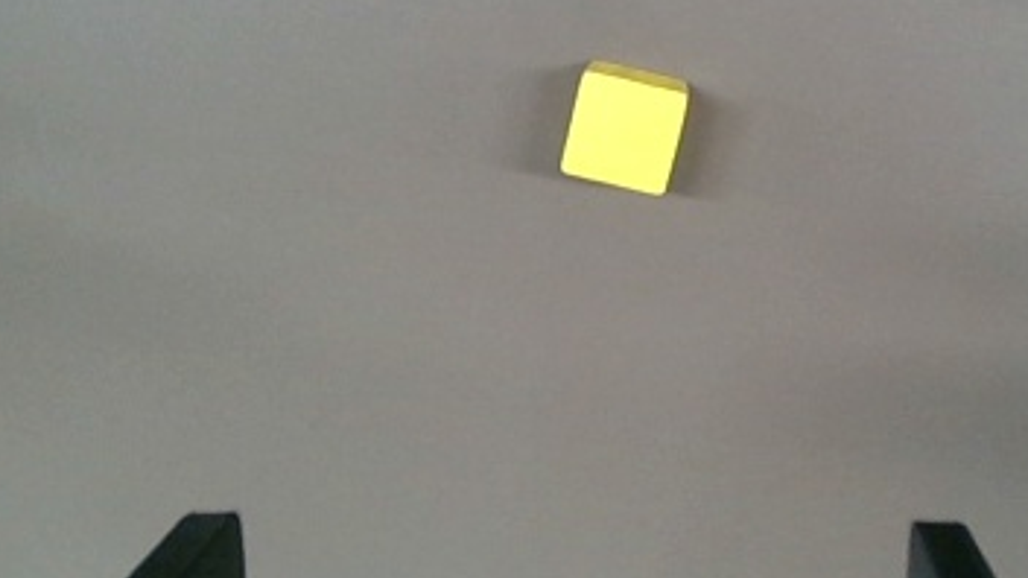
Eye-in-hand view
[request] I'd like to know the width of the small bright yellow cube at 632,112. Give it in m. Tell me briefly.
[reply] Probably around 0.050 metres.
